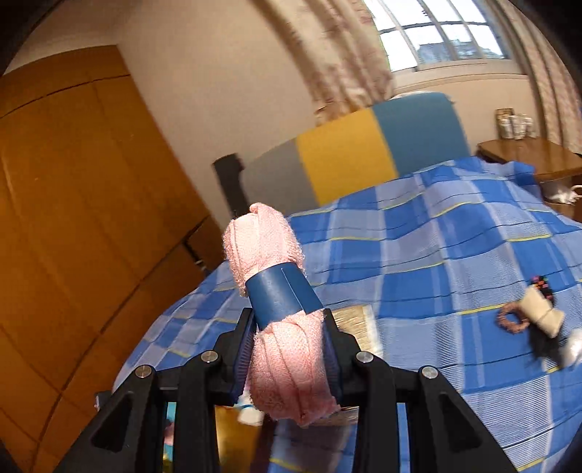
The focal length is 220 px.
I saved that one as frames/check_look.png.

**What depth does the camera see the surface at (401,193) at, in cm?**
72.7 cm

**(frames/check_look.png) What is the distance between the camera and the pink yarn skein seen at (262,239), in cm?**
12.5 cm

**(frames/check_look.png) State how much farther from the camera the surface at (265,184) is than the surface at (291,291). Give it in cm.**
97.7 cm

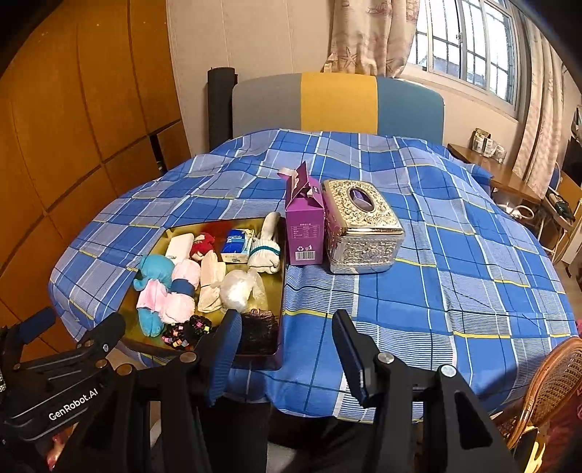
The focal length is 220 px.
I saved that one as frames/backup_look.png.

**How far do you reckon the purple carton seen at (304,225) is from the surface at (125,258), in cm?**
46.5 cm

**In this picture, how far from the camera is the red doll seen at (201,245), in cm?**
39.9 cm

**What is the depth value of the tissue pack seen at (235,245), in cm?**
41.2 cm

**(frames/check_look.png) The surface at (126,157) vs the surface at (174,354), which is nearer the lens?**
the surface at (174,354)

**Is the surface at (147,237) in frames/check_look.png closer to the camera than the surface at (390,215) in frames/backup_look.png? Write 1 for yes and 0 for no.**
0

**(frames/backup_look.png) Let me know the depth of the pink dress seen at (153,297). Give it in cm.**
32.5 cm

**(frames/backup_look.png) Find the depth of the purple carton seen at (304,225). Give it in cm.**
34.6 cm

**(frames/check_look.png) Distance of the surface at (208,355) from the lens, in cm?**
7.7 cm

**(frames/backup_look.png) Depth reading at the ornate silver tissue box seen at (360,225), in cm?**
32.0 cm

